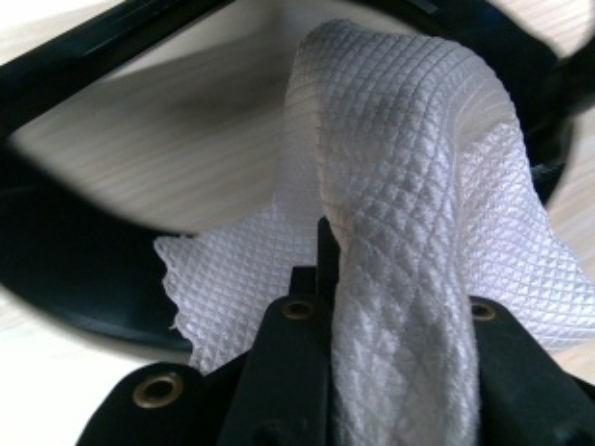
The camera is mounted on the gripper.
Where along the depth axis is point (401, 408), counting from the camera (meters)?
0.062 m
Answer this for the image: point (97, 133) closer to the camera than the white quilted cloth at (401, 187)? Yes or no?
No
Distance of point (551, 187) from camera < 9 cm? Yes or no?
No
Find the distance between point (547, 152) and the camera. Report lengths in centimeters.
16.7 cm
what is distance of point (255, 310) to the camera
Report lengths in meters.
0.112 m
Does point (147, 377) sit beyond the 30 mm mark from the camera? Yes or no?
Yes
